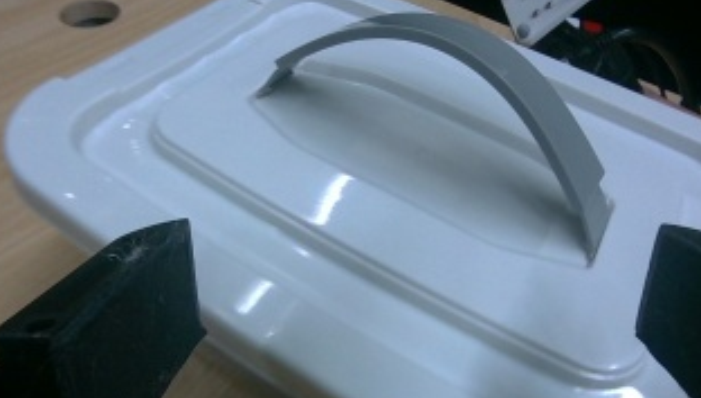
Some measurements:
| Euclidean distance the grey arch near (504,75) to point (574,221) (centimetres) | 5.6 |
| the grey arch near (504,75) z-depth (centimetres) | 13.7 |
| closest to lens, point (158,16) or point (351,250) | point (351,250) |
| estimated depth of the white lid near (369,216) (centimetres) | 15.2 |
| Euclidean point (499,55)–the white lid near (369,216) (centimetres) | 6.2 |
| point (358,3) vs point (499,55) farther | point (358,3) |
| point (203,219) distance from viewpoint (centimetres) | 15.2 |
